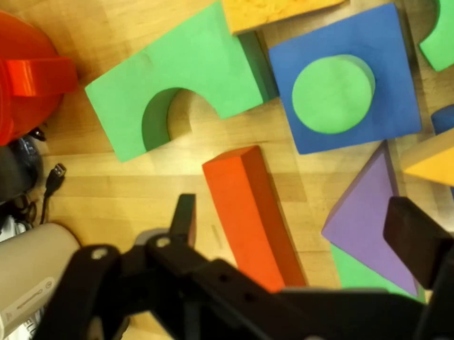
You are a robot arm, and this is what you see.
From the camera's view, is the claim 'the green arch block near x=190, y=62 is not right of the blue square block near x=391, y=113' mistaken? No.
After rotating this photo by 180 degrees, is the green arch block near x=190, y=62 to the right or left of the upright green cylinder near x=332, y=96? Right.
If a robot asked for the leftmost of the red bar and the blue square block near x=391, y=113 picked the red bar, did it make a mistake? No.
Scanning this photo from bottom to top, which of the blue square block near x=391, y=113 or the red bar do you reach last? The blue square block.
If a fog effect that thickens with distance were added to this image, which of the upright green cylinder near x=332, y=96 or the green arch block near x=190, y=62 would stay more clearly visible? The upright green cylinder.
If a bug swapped left and right in a detector, which object would it wrongly call the right one, the upright green cylinder near x=332, y=96 or the red bar? The red bar.
